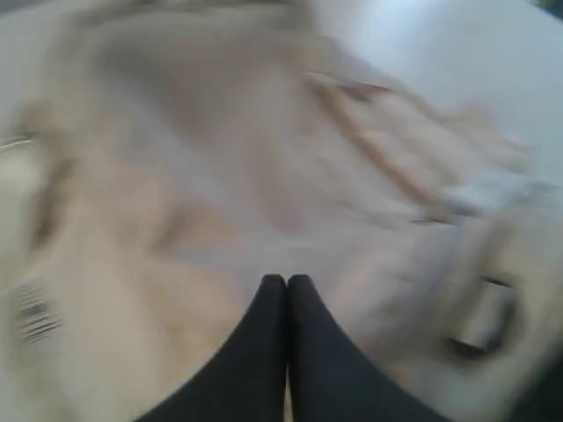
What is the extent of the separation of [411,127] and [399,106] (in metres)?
0.027

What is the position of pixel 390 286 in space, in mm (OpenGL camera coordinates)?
(78, -67, -308)

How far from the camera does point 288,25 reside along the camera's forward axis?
418 millimetres

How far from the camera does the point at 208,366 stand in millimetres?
74

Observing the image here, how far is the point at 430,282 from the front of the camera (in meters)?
0.311

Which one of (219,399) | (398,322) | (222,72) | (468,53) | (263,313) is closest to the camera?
(219,399)

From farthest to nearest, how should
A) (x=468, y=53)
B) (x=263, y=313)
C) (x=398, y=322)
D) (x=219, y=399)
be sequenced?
(x=468, y=53), (x=398, y=322), (x=263, y=313), (x=219, y=399)

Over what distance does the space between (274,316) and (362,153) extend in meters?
0.322

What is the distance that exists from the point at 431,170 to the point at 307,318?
0.290m

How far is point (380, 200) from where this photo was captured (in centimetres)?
35.5

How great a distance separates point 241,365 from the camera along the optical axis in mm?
75

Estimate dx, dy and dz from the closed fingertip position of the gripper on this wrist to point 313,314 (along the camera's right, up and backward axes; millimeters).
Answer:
(6, 5, 26)

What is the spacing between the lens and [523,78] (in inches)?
19.86

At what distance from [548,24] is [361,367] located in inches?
26.34

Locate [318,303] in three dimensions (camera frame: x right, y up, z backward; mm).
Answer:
(9, -25, -96)

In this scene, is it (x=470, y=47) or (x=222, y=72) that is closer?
(x=222, y=72)

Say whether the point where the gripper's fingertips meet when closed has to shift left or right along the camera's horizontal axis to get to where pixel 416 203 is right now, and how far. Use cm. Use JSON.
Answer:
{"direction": "right", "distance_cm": 10.8}

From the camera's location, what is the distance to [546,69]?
1.714 ft

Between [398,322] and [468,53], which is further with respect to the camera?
[468,53]

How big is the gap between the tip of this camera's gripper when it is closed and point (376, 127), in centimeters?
30.6

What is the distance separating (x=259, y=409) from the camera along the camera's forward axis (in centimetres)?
6.1

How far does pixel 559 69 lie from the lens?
1.716 ft

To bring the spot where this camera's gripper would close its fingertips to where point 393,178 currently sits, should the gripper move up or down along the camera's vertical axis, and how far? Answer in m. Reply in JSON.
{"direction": "up", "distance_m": 0.043}

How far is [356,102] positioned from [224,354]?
36.2cm

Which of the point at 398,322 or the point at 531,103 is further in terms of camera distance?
the point at 531,103

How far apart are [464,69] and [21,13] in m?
0.532

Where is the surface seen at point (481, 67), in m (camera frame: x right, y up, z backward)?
(0.235, 0.145, -0.509)
